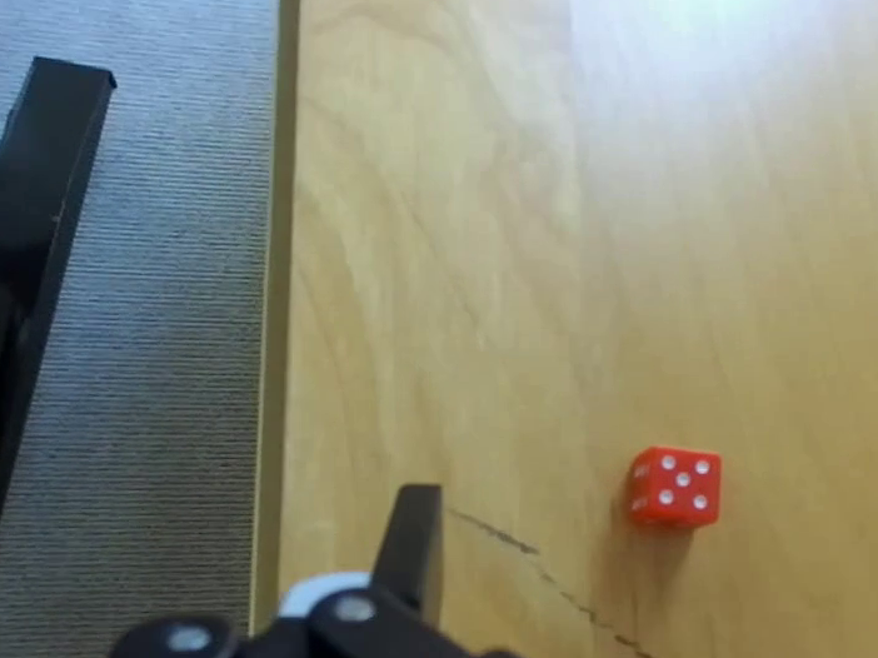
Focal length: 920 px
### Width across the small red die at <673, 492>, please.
20 mm, roughly.

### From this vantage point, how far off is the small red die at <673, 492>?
The depth is 195 mm.

